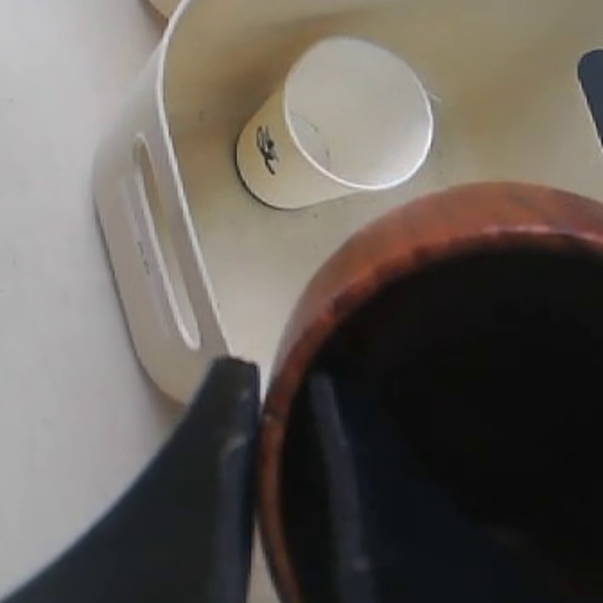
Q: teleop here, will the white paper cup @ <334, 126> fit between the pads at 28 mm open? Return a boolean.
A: false
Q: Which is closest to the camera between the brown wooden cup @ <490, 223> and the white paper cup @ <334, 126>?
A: the brown wooden cup
